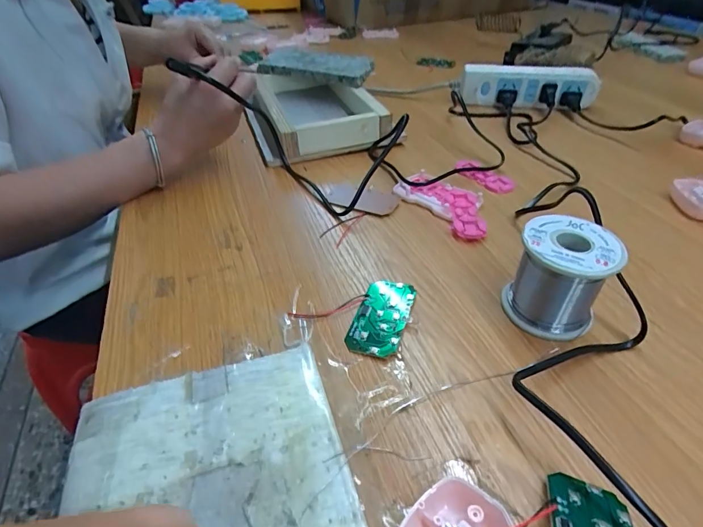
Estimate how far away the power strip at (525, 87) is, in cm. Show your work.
Edge pixels: (459, 84), (600, 89)
True size ≈ 21.0 cm
Apparent size = √((600 − 459)² + (89 − 84)²) = 141 px
Focal length ≈ 410 px
Distance from the camera = focal length × true size / apparent size = 410 × 21.0 / 141 = 61.1 cm
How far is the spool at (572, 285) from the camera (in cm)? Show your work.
Edge pixels: (584, 219), (543, 338)
True size ≈ 8.9 cm
Apparent size = √((584 − 543)² + (338 − 219)²) = 126 px
Distance from the camera = focal length × true size / apparent size = 410 × 8.9 / 126 = 29.0 cm
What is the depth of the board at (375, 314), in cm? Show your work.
Edge pixels: (395, 282), (366, 355)
True size ≈ 5.8 cm
Apparent size = √((395 − 366)² + (355 − 282)²) = 79 px
Distance from the camera = focal length × true size / apparent size = 410 × 5.8 / 79 = 30.1 cm
